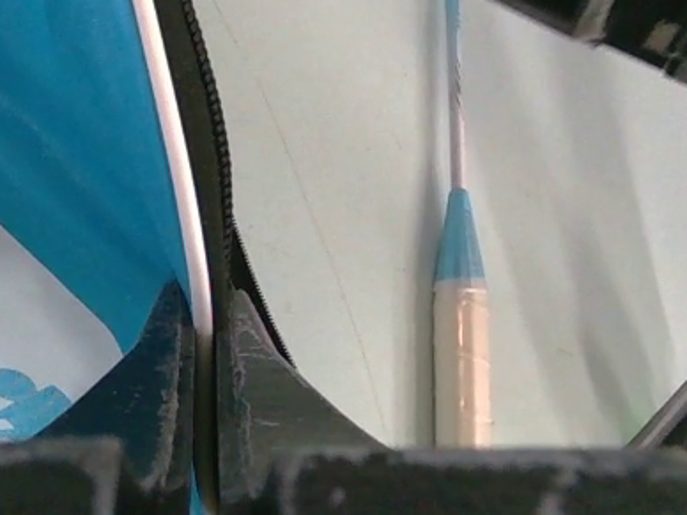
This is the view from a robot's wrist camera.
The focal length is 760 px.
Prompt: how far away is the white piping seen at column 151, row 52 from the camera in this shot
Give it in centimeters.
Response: 11.1 cm

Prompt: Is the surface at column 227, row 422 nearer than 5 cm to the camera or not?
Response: no

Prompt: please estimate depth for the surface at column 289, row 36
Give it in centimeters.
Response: 33.4 cm

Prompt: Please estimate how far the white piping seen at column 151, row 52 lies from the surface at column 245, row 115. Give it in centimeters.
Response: 20.7 cm

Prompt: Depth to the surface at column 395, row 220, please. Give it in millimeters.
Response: 375 mm

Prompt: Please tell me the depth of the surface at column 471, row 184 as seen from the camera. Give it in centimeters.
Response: 41.5 cm

